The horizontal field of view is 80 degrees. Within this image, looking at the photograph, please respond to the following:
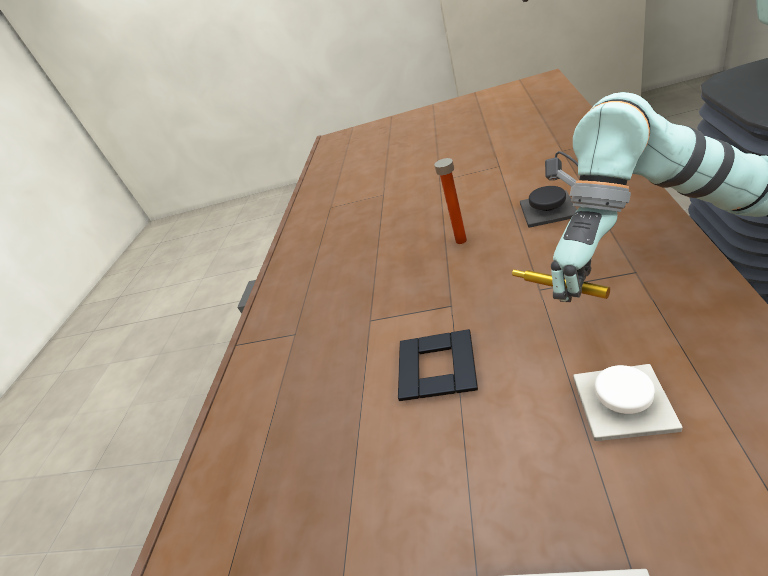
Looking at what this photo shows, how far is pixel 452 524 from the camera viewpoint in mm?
490

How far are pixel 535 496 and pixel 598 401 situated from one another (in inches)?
5.41

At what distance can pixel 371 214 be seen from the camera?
1.063 metres

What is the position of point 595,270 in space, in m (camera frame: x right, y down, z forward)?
(0.331, -0.027, 0.715)

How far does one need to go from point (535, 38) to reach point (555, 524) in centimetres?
234.3

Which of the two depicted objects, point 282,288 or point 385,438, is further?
point 282,288

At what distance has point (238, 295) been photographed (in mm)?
2454

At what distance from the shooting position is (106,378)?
2.230 meters

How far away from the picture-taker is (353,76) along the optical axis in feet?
9.539

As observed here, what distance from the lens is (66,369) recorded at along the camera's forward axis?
94.30 inches

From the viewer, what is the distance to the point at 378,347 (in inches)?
28.56

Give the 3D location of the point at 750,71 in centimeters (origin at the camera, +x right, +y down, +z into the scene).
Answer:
(74.0, -43.7, 92.3)

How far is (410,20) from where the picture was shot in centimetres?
269.2

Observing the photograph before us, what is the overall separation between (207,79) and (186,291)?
55.43 inches

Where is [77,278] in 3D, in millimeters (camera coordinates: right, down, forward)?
(-1979, -61, 2951)

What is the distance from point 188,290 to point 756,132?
2.592 m

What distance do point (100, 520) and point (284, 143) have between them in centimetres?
245.9

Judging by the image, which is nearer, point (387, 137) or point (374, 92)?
point (387, 137)

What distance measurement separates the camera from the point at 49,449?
195.8 centimetres

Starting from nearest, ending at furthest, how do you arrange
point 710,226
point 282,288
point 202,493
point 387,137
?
point 202,493
point 282,288
point 710,226
point 387,137

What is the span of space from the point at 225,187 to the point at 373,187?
262.6 centimetres

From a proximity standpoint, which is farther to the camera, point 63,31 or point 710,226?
point 63,31

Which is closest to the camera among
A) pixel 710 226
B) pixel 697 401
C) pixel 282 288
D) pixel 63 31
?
pixel 697 401
